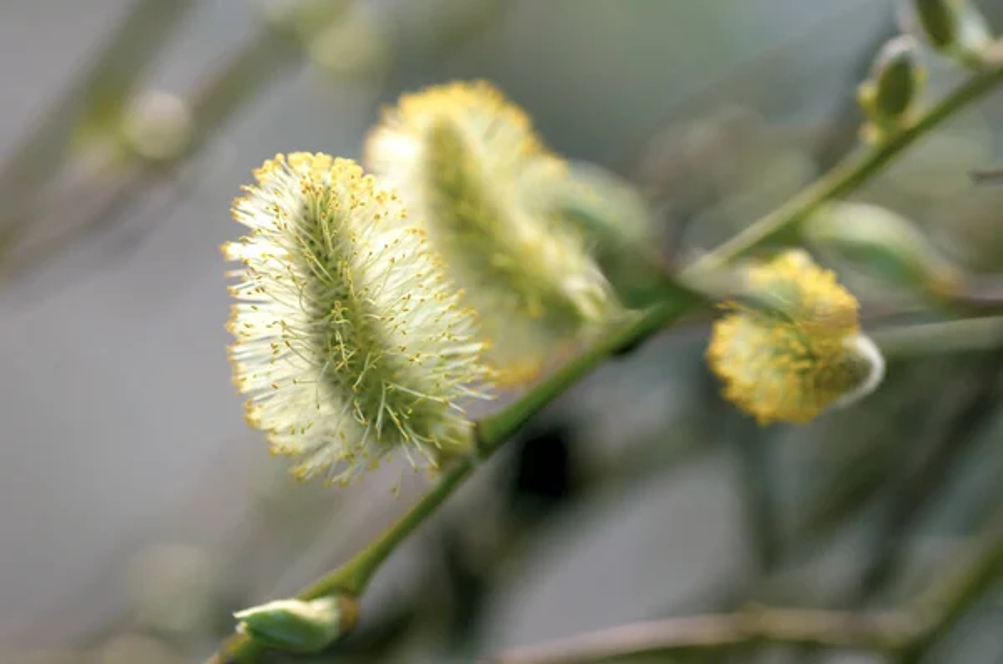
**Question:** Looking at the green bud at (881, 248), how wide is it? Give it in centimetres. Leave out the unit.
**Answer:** 0.7

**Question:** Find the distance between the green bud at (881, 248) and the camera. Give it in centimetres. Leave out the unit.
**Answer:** 17.7

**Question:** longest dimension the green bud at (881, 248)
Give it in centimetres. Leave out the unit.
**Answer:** 1.7

